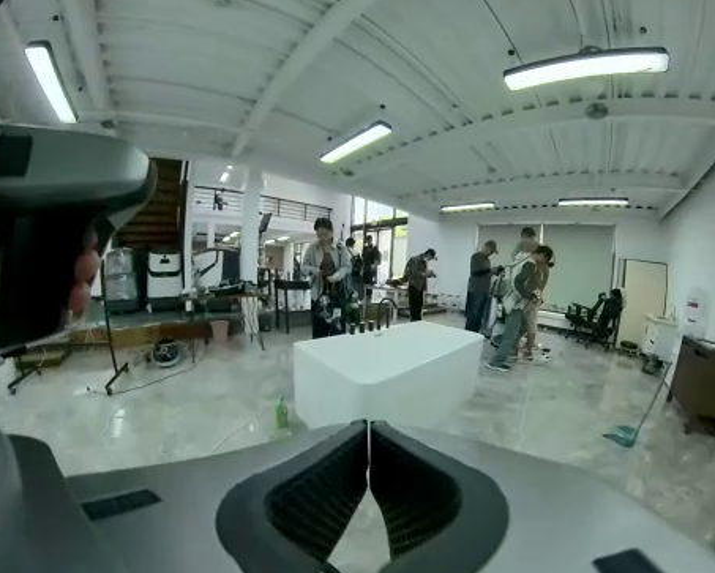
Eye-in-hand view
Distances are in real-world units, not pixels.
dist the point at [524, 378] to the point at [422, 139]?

129 inches

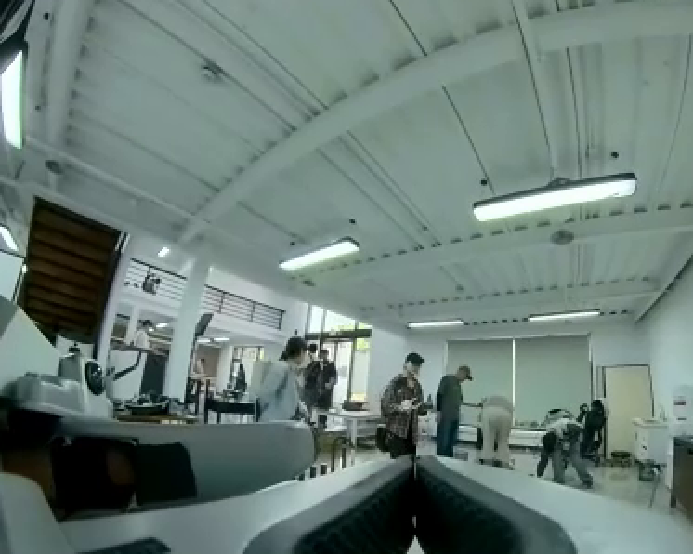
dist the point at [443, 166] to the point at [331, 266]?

98 inches

